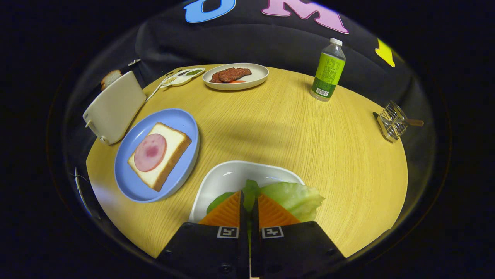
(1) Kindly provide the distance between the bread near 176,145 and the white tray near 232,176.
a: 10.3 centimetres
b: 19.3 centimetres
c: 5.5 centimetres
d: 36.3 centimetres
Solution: a
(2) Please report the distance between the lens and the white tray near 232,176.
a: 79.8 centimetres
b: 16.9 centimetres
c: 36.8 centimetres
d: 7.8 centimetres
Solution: b
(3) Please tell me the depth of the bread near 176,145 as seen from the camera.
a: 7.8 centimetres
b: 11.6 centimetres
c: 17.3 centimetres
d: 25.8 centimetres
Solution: c
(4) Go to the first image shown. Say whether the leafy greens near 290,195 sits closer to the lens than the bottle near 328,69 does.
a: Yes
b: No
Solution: a
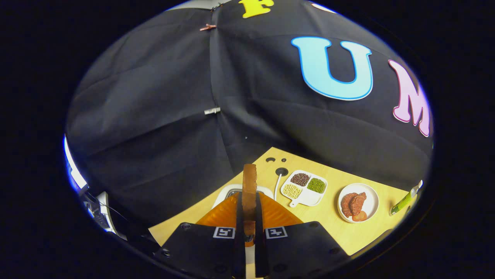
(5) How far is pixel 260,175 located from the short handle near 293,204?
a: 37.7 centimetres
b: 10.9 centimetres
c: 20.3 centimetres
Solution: c
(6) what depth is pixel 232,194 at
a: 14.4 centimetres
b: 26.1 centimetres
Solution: b
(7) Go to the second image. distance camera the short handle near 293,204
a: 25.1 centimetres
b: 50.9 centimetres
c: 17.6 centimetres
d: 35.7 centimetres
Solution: d
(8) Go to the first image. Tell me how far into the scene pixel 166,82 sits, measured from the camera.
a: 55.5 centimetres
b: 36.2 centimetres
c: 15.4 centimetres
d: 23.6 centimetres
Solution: b
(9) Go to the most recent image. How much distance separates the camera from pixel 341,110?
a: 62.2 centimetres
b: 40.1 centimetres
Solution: b
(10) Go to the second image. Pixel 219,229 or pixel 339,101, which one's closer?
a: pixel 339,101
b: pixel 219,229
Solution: b
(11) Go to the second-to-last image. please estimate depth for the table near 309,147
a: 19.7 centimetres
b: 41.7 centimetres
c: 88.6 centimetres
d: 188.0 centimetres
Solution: a
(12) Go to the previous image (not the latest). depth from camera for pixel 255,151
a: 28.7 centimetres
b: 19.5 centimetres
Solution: b
